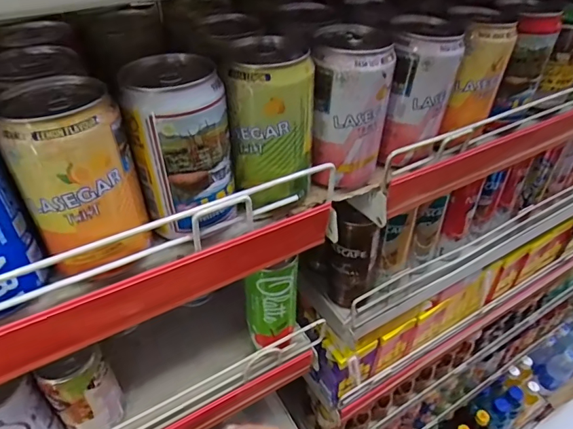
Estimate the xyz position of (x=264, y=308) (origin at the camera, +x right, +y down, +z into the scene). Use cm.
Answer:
(-2.1, 9.1, 41.9)

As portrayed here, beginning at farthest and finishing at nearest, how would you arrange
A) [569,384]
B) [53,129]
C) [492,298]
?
[569,384], [492,298], [53,129]

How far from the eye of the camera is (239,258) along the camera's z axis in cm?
43.5

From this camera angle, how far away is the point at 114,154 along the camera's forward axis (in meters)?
0.24

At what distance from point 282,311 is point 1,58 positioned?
30.3cm

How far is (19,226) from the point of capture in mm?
248

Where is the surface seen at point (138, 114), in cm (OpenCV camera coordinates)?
(-8.4, -5.7, 24.6)

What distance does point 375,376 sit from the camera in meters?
0.63

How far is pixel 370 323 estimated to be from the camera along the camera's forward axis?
1.779 ft

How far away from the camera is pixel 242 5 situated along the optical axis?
0.37 meters

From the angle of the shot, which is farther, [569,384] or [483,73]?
[569,384]

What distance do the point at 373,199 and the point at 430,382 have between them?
1.988 ft

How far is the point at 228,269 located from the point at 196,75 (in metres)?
0.23

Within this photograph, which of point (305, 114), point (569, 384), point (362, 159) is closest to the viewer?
point (305, 114)

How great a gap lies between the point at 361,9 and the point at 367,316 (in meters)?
0.34

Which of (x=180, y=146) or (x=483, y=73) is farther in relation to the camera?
(x=483, y=73)

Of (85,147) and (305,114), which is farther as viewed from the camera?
(305,114)

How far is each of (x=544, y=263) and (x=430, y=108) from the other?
23.93 inches

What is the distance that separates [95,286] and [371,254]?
292 millimetres

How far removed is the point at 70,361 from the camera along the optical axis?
1.145ft

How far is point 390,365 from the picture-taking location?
640mm

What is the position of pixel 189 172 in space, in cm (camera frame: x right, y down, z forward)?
(-6.0, -2.6, 26.9)

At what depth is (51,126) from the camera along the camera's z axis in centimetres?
21.6
